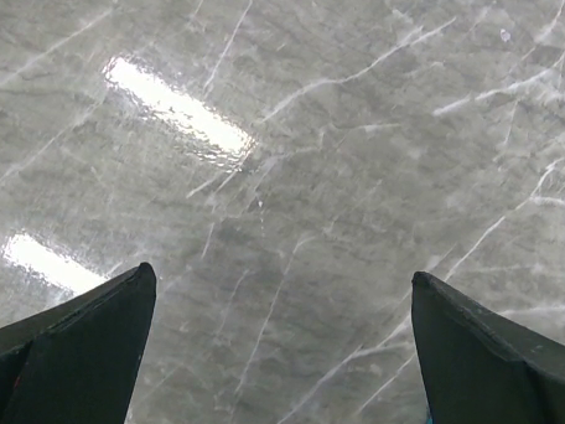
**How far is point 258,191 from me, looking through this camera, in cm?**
26.9 centimeters.

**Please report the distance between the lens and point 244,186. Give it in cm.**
26.8 centimeters.

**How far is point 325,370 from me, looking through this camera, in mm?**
280 millimeters.

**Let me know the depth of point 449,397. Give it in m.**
0.110 meters.

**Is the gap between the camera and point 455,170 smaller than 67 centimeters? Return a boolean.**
True

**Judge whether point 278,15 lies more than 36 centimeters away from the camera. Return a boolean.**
False

